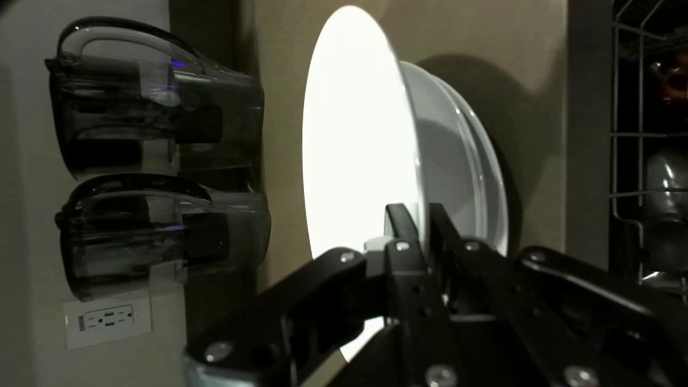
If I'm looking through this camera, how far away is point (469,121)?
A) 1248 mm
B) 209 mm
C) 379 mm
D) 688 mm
B
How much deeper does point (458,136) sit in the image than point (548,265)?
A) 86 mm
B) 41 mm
A
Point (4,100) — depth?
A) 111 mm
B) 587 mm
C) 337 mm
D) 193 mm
B
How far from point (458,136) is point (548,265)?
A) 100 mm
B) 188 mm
A
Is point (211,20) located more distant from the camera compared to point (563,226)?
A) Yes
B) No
A
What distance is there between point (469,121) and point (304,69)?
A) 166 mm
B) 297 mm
B
